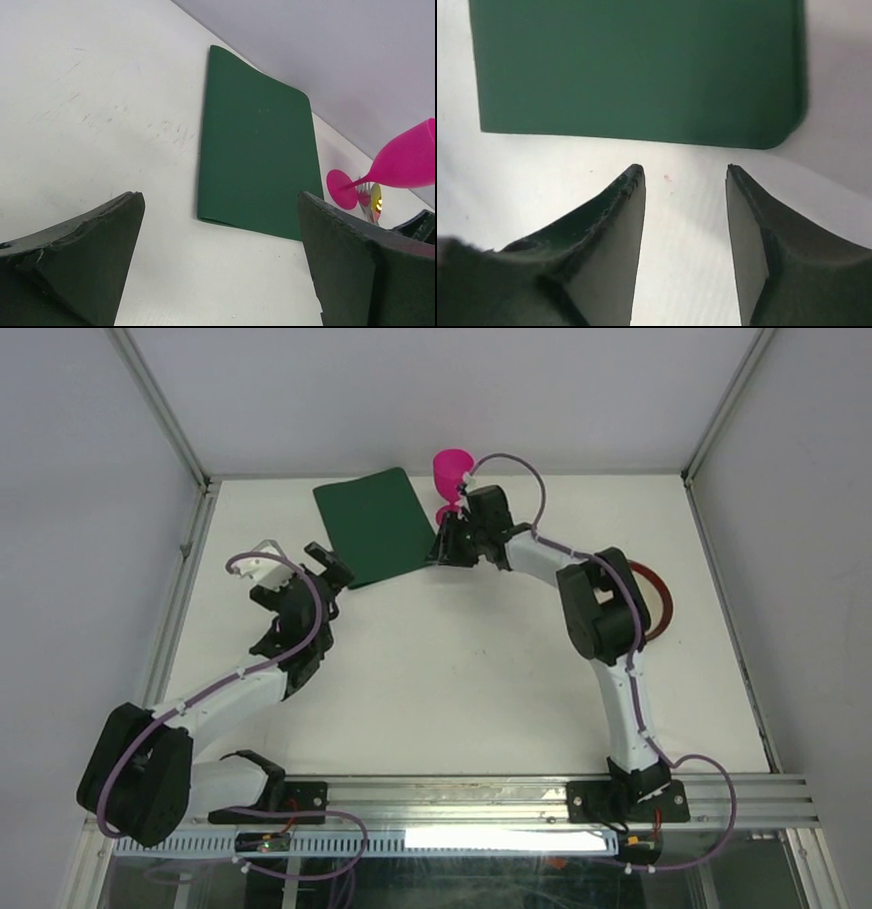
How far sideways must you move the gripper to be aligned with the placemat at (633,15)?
left: 2.5 cm
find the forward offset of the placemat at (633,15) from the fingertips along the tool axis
7.3 cm
